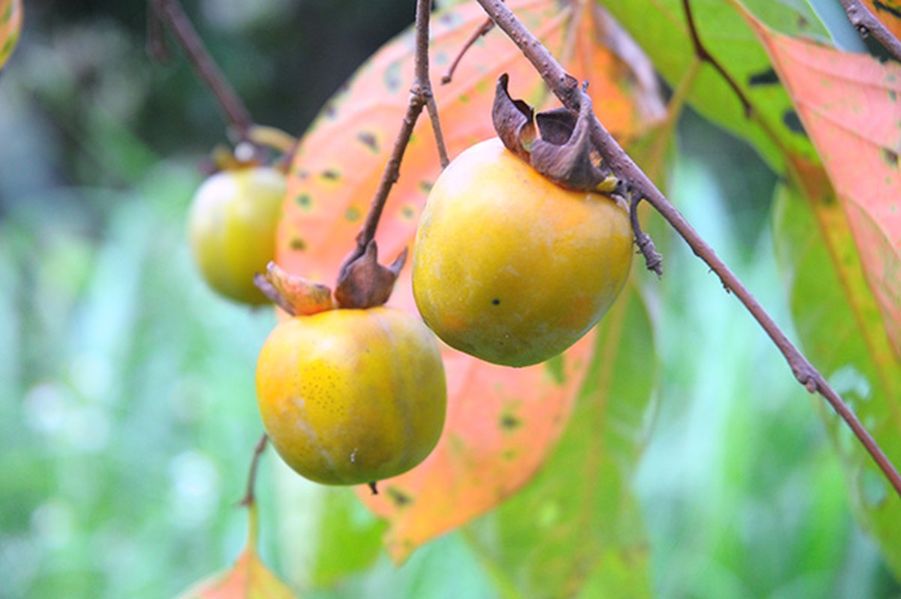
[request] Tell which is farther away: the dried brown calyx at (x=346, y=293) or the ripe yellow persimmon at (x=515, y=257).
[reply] the dried brown calyx
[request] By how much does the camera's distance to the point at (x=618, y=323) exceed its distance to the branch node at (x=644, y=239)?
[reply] 23 cm
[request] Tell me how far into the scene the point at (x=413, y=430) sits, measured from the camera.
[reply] 35 cm
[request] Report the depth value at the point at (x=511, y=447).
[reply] 46 cm
